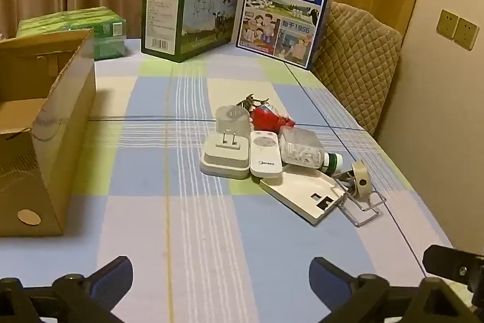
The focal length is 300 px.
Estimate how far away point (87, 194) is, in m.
0.324
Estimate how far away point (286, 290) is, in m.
0.269
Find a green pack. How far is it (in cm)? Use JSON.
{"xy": [109, 27], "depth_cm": 57.8}
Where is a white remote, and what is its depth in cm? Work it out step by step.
Pixel: (265, 162)
Edge pixels: (250, 154), (280, 154)
Size in pixels = 280 - 250 = 30 px
True size ≈ 4.0 cm
Depth = focal length * true size / size in pixels = 300 * 4.0 / 30 = 40.0 cm
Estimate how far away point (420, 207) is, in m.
0.392
